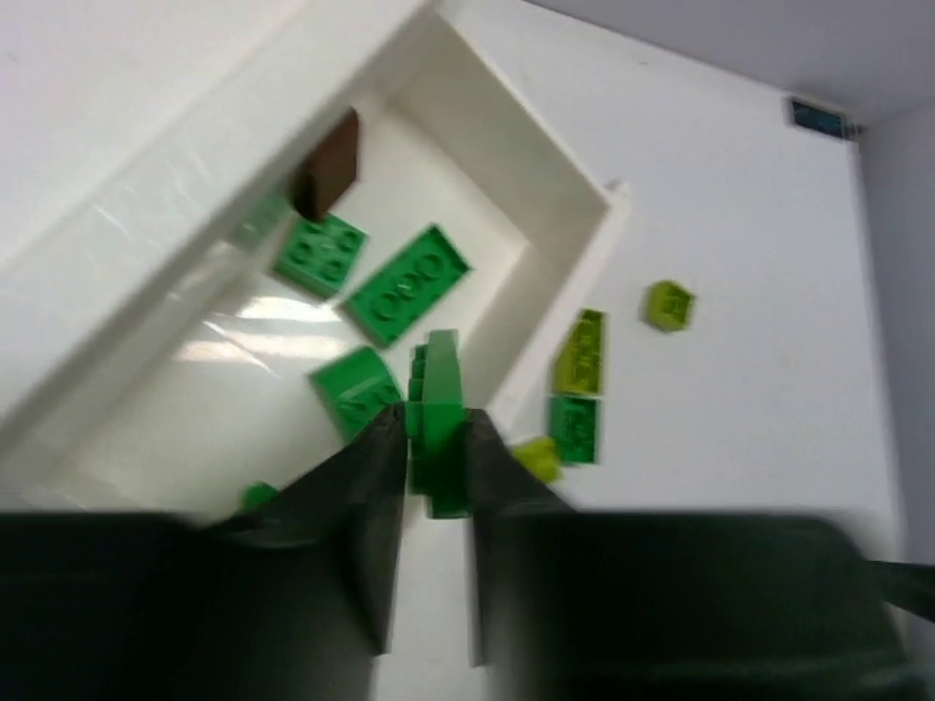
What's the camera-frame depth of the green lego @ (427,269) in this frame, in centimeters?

29.3 cm.

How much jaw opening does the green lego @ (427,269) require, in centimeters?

Probably around 3.0 cm.

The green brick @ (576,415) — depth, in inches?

Maybe 16.6 in.

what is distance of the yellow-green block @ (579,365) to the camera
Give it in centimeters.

That's 42.1 cm.

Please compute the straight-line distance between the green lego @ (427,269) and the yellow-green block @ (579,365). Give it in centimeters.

About 17.3 cm.

